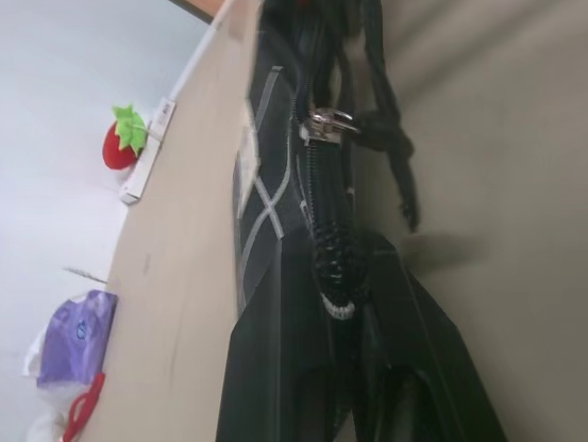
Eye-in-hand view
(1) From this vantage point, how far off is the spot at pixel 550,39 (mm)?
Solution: 110 millimeters
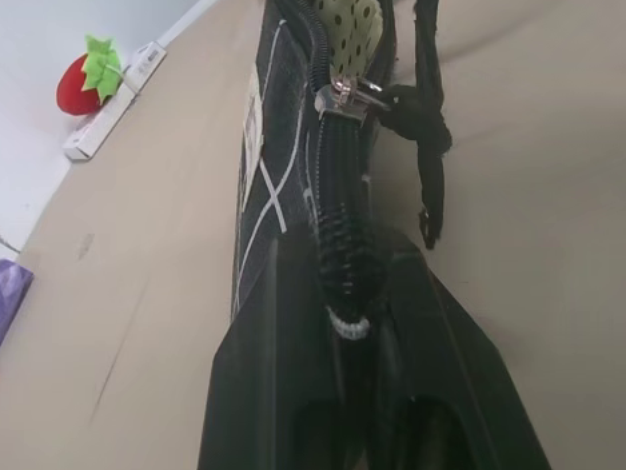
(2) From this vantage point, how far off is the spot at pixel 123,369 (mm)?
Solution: 267 millimeters
